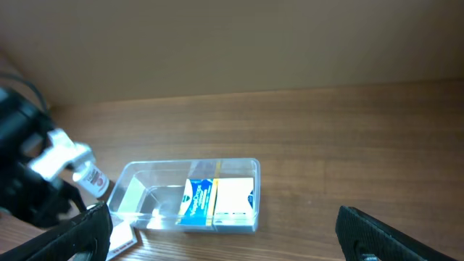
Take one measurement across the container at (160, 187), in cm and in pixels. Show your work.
Real size ≈ 31.7 cm
Edge pixels: (110, 195), (259, 195)
Apparent size = 259 - 110 = 149 px
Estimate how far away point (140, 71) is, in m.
0.823
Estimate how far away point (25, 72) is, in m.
0.914
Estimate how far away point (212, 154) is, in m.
0.655
